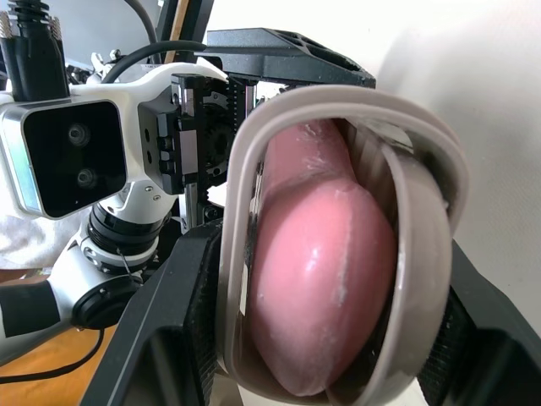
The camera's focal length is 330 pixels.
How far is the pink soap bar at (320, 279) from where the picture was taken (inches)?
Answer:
2.1
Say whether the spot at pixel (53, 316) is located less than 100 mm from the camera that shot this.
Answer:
No
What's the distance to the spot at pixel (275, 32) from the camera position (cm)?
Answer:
10.2
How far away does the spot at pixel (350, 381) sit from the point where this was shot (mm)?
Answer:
63
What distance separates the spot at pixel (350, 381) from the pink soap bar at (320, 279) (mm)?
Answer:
24
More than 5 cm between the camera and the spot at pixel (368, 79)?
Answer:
Yes
